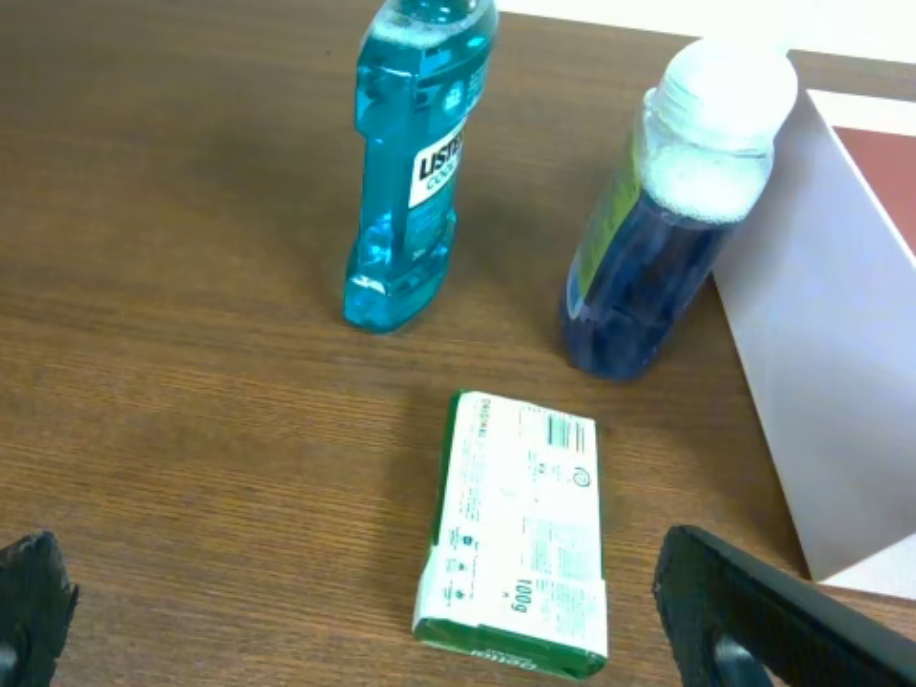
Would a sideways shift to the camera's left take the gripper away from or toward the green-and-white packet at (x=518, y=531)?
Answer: away from
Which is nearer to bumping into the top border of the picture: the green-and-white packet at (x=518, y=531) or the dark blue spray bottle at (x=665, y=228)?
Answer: the dark blue spray bottle
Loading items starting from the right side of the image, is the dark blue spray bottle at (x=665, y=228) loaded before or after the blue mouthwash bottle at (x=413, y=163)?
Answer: before
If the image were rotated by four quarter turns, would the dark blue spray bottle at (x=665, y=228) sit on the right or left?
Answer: right
